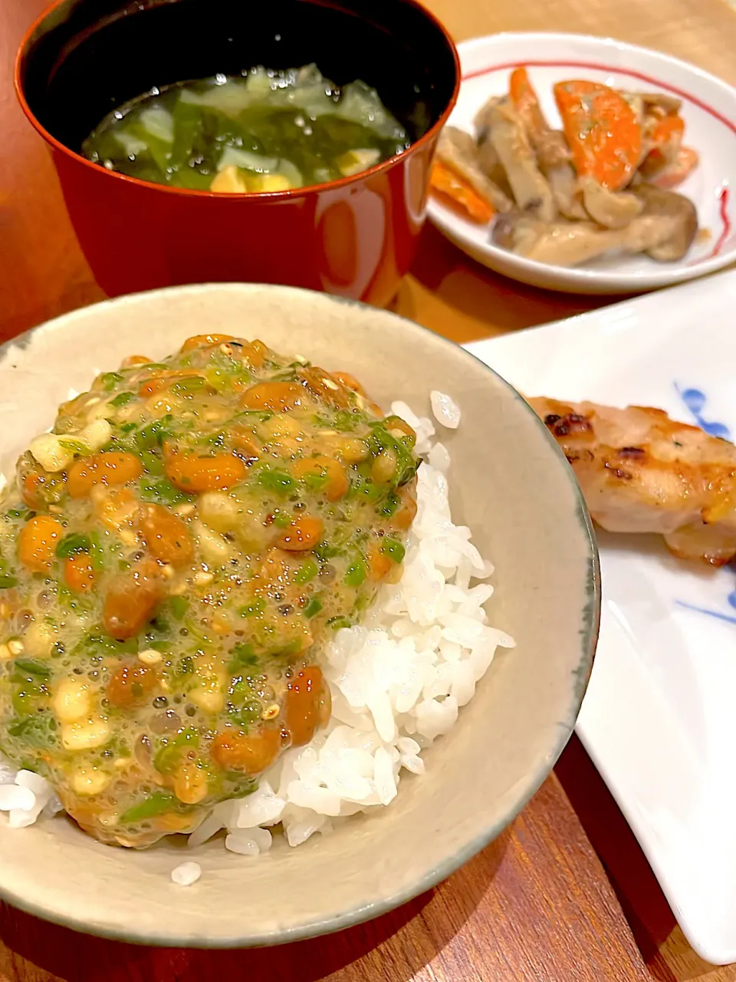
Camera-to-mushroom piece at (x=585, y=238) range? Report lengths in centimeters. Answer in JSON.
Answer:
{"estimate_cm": 31.9}
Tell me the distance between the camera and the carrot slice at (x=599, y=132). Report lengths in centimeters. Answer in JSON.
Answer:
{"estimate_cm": 33.8}
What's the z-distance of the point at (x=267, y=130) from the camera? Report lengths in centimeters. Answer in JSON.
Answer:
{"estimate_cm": 28.2}
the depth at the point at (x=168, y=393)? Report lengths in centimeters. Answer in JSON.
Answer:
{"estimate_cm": 22.2}
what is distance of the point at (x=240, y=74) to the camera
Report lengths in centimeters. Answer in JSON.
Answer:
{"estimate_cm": 29.2}
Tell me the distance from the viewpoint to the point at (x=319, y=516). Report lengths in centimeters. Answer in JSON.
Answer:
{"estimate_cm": 21.5}
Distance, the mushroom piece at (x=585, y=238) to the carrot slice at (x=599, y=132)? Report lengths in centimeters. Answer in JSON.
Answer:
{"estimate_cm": 4.0}
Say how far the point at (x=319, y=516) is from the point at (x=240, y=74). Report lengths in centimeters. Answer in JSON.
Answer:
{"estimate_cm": 13.4}
